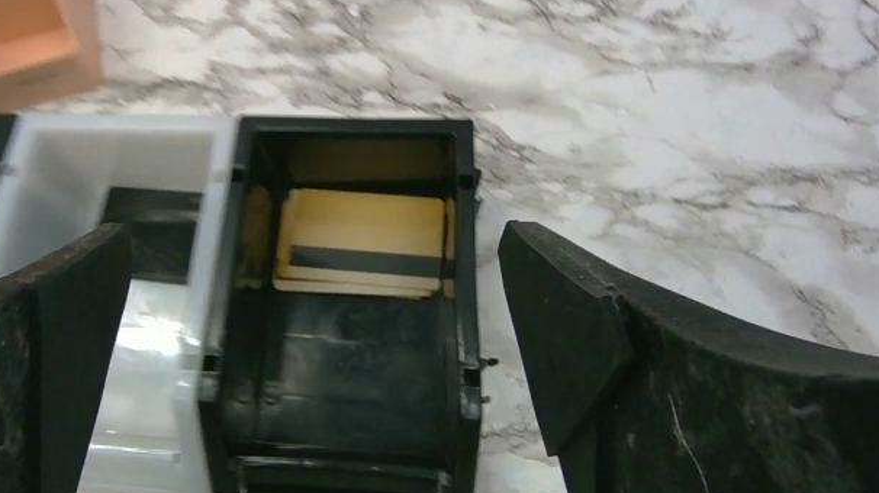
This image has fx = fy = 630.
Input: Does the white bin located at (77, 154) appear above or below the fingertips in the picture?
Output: In the picture, the white bin located at (77, 154) is above the fingertips.
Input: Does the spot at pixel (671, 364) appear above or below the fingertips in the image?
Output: The spot at pixel (671, 364) appears below the fingertips in the image.
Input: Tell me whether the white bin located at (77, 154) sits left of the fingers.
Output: Yes
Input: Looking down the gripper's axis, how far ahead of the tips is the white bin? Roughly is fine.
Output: About 147 mm along the axis.
